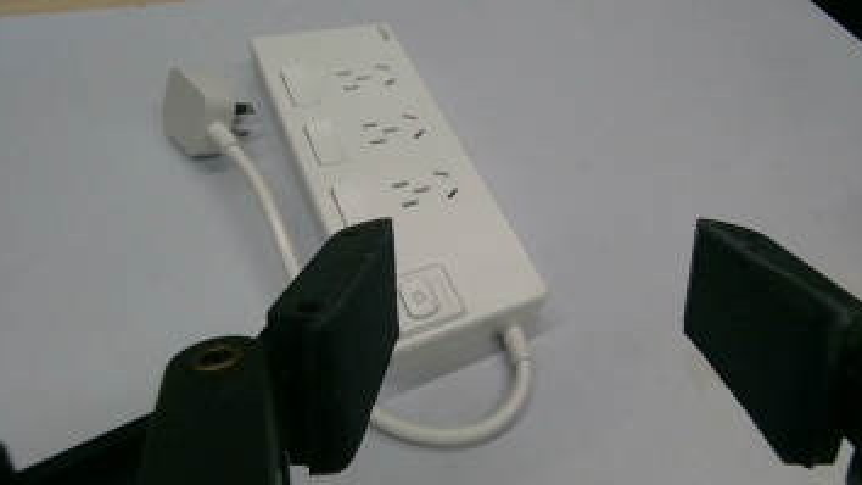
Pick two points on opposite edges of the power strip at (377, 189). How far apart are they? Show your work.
Actual size ≈ 8.5 cm
Endpoints: (317, 220), (461, 148)
Size in pixels = √((461 - 317)² + (220 - 148)²) = 161 px
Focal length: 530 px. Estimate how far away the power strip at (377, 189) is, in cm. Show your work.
Distance = focal length × actual size / size in pixels = 530 × 8.5 / 161 = 28.0 cm
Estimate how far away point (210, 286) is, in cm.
24.0
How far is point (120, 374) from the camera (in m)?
0.212
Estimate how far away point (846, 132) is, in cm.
42.0
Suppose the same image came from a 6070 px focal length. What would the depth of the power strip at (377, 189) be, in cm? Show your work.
Distance = focal length × actual size / size in pixels = 6070 × 8.5 / 161 = 320.5 cm
